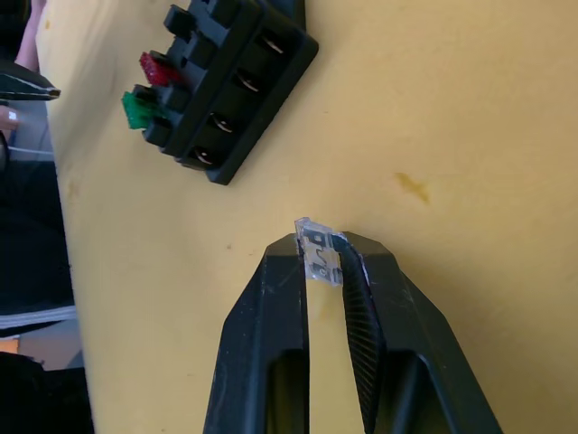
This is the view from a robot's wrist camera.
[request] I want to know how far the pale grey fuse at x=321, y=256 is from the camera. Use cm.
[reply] 10.0 cm
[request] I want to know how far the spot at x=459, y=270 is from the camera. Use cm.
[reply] 8.0 cm
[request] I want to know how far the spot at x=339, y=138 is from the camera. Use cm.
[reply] 11.0 cm
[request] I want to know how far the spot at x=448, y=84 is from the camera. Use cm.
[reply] 8.8 cm
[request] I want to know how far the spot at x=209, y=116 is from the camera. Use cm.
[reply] 12.7 cm
